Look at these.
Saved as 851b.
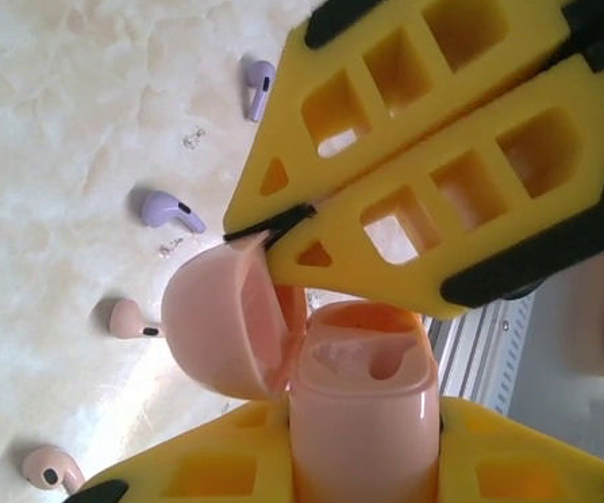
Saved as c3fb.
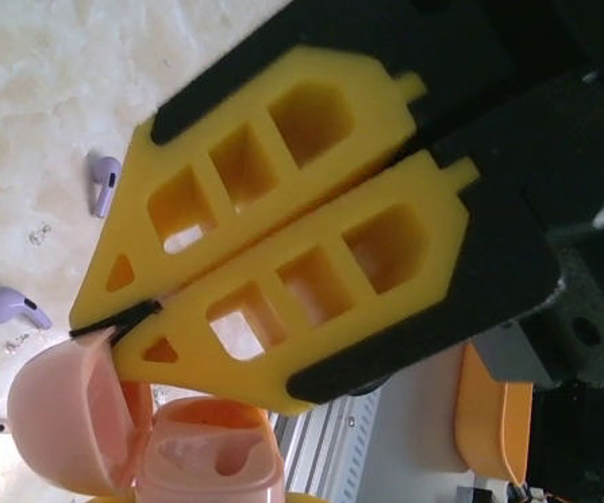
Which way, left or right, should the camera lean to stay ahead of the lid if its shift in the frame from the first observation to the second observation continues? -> Left
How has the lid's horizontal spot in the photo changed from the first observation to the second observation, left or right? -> Left
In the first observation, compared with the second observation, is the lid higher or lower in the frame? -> Higher
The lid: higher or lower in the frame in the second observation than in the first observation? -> Lower
